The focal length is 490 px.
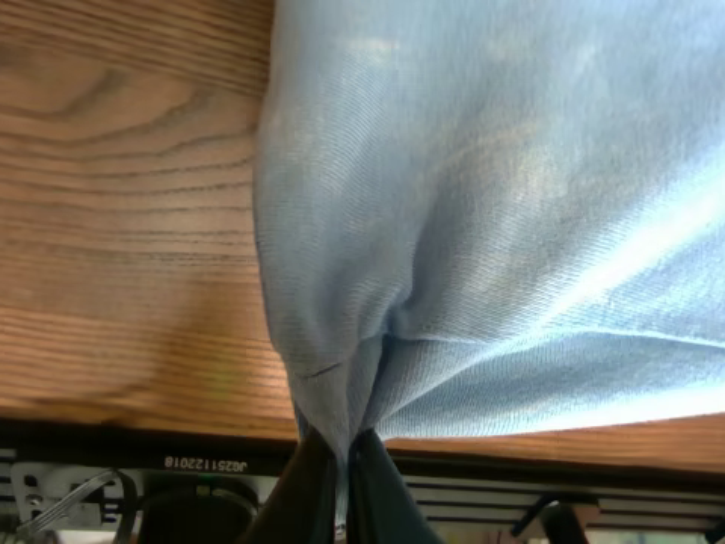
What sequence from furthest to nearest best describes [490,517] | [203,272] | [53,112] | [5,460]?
[490,517]
[5,460]
[203,272]
[53,112]

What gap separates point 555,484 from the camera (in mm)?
338

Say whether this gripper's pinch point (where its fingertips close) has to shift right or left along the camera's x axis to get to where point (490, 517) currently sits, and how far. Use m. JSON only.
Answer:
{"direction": "right", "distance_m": 0.095}

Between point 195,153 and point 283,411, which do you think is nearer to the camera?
point 195,153

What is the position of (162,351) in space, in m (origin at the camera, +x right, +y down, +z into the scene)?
(-0.103, 0.041, 0.249)

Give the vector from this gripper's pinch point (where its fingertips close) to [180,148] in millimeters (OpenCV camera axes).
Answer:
(-66, -82, 92)

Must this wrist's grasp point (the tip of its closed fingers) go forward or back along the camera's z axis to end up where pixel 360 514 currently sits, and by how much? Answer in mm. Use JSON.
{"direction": "back", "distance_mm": 32}

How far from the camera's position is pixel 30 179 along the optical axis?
0.187 meters

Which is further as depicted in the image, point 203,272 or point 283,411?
point 283,411

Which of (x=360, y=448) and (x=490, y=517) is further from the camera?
(x=490, y=517)

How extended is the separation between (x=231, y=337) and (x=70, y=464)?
11.6cm

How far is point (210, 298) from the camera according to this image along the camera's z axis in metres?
0.232

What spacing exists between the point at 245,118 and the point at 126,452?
192mm

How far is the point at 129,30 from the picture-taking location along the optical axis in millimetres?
162

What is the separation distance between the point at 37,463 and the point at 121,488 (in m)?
0.046

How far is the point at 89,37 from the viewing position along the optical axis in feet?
0.528

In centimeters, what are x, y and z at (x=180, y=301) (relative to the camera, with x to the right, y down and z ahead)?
(-8.7, 1.4, 23.1)

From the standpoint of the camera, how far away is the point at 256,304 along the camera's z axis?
0.778 ft

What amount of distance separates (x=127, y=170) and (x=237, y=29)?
0.231 feet

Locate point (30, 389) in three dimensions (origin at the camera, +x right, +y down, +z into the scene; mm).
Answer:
(-178, 63, 254)

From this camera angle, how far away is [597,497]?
351 mm

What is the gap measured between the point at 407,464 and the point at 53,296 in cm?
22.5

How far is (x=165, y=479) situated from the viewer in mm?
260

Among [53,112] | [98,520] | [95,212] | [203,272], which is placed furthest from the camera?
[98,520]

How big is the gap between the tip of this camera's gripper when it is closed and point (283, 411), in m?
0.201

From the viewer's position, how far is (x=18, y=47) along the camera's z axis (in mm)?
160

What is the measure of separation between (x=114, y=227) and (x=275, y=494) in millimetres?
175
